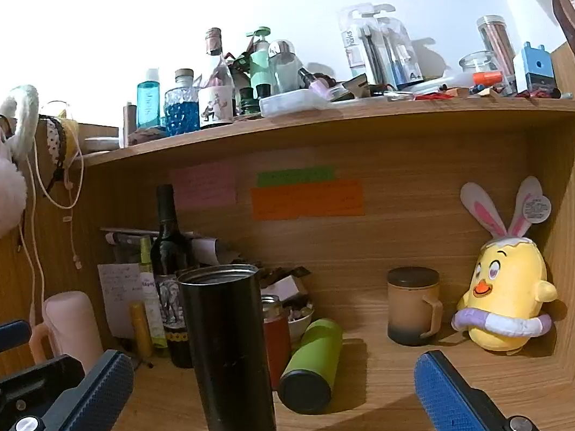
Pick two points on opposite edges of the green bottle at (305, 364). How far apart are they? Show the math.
True size ≈ 6.3 cm
Edge pixels: (288, 361), (337, 372)
Size in the image = √((337 - 288)² + (372 - 361)²) = 50 px
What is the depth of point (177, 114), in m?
0.435
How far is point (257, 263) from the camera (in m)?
0.655
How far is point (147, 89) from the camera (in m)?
0.518
